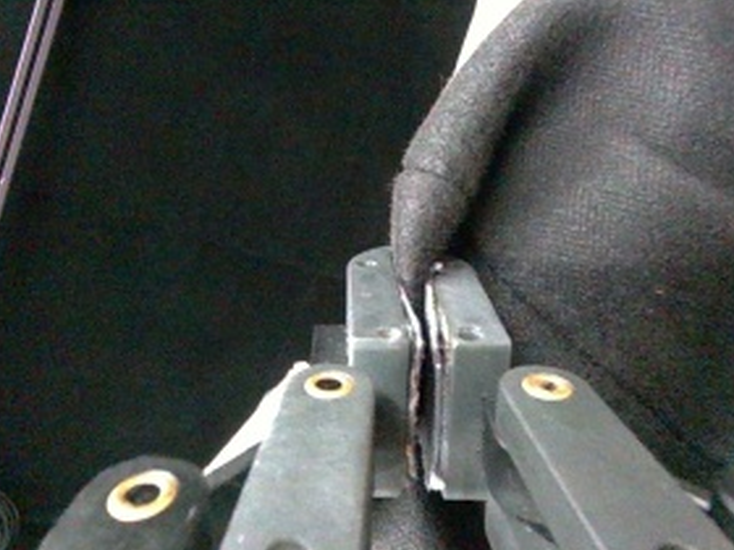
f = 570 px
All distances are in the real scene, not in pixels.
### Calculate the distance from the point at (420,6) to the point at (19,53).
About 75.9cm

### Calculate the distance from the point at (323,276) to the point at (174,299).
About 32.8cm

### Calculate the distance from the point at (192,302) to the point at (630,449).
About 119.2cm

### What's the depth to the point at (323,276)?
About 129.5cm

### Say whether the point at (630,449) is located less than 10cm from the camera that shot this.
Yes

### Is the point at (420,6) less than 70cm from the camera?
No

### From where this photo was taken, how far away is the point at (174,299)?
About 116.9cm

